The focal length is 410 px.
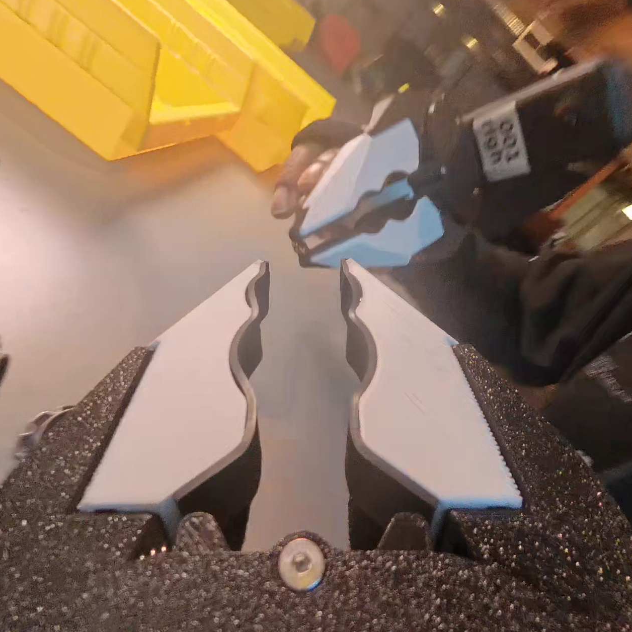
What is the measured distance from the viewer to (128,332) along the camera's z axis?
0.718 feet

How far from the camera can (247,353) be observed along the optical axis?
100mm

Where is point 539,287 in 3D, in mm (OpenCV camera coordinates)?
(228, -30, 415)

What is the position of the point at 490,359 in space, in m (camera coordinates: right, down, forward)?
(0.189, 0.046, 0.443)

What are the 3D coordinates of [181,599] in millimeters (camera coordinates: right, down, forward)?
(-16, 34, 49)

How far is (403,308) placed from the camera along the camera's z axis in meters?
0.109

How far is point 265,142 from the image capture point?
48.4cm

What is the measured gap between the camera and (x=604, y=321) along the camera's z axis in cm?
35.9

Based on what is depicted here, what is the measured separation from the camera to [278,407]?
0.839 ft

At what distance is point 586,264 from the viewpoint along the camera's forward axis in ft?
1.285

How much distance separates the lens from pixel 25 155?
0.848ft

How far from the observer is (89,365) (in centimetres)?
19.2
